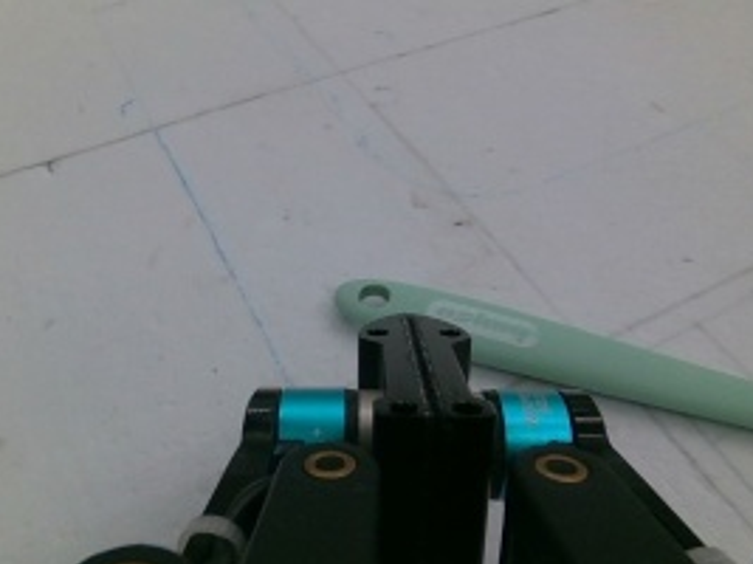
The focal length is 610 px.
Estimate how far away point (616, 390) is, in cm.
13.1
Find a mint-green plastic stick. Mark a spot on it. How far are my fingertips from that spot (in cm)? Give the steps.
Where the fingertips would meet: at (402, 379), depth ≈ 11.4 cm
Mint-green plastic stick: at (531, 345), depth ≈ 13.0 cm
Ahead = object depth - fingertip depth = 13.0 - 11.4 = 1.6 cm
Right of the fingertips ≈ 2.9 cm
Down from the fingertips ≈ -0.6 cm
Straight-line distance = sqrt(ahead^2 + right^2 + down^2) = sqrt(1.6^2 + 2.9^2 + (-0.6)^2) = 3.4 cm
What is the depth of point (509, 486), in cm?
7.3
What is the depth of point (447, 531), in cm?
8.0
